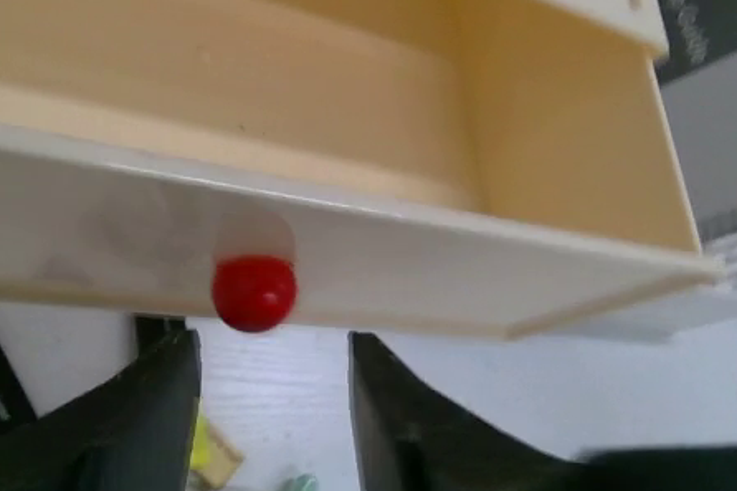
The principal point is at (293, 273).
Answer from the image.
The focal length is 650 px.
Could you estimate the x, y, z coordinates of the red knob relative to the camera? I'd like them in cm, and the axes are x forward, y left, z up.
(13.6, 0.8, -0.3)
